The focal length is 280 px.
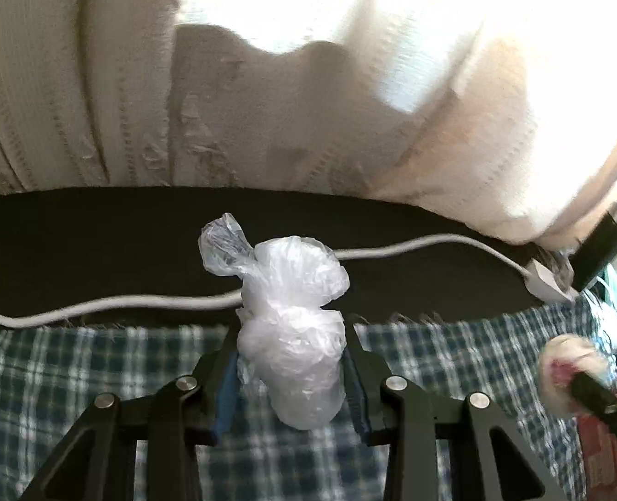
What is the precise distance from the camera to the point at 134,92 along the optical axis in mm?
160

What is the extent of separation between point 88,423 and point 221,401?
0.130 feet

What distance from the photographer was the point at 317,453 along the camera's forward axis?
130 mm

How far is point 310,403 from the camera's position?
0.09m

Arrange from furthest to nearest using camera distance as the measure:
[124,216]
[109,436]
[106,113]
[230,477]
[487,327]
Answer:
[487,327], [124,216], [106,113], [230,477], [109,436]

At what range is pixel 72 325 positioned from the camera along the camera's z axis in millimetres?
134

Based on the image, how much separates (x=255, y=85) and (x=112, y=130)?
12.7 centimetres

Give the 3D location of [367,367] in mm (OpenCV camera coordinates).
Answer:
(19, 37, 83)

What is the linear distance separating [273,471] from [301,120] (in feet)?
0.83

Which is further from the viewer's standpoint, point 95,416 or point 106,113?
point 106,113

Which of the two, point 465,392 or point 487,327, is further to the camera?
point 487,327

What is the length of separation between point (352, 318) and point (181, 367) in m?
0.12

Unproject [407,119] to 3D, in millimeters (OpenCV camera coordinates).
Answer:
(86, -112, 213)

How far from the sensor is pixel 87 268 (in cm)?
16.6

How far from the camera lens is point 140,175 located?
0.751 feet

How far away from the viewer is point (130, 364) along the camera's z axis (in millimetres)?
134

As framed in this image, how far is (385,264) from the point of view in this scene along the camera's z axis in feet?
0.84
